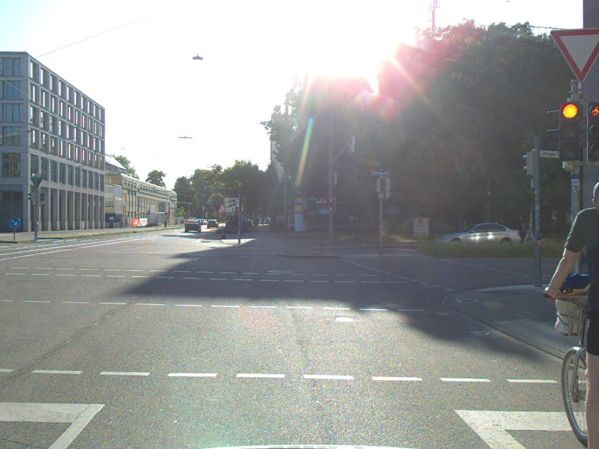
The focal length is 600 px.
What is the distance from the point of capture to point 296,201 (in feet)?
219

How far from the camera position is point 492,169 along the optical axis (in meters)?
43.3

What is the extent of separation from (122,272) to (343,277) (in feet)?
20.8

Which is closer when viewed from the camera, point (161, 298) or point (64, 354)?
point (64, 354)

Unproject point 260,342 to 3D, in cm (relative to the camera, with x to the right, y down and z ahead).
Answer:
(-50, 145, 780)

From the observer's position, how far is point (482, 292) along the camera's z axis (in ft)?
44.9

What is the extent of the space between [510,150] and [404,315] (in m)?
38.2

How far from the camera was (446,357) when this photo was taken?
7352 mm

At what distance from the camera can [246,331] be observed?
872 centimetres

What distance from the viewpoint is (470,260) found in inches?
905

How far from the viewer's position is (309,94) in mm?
50938

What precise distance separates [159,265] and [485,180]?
38892 mm

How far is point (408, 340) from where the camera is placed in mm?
8354

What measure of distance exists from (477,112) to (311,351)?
1542 inches

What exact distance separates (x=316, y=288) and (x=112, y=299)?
4874 millimetres

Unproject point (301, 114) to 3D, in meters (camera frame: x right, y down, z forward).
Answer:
(0.21, -8.71, 50.13)

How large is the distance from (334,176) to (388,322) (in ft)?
106

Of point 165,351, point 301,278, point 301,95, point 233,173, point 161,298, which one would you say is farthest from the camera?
point 233,173

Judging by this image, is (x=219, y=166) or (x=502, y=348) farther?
(x=219, y=166)

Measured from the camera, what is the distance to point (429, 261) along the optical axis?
2271cm

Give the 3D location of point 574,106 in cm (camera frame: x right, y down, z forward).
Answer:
(387, -158, 859)

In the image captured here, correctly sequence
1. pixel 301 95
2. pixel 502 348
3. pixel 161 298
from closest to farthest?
pixel 502 348, pixel 161 298, pixel 301 95

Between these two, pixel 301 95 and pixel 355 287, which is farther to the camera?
pixel 301 95
